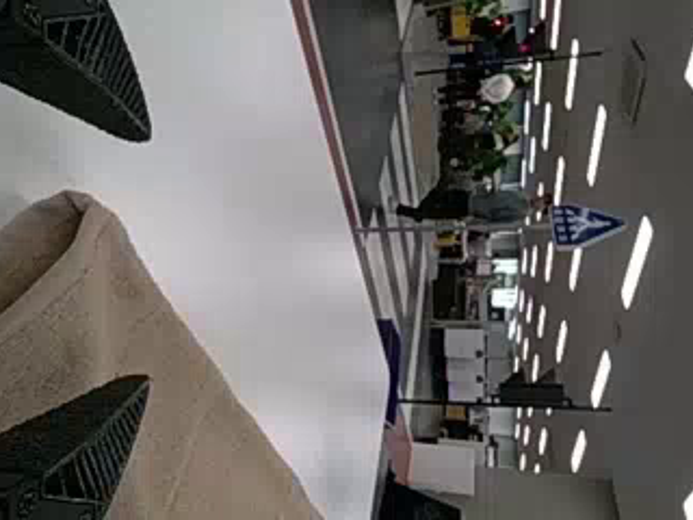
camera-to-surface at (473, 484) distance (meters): 5.77
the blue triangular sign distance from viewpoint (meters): 3.37
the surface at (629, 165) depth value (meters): 5.44
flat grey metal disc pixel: flat grey metal disc not found
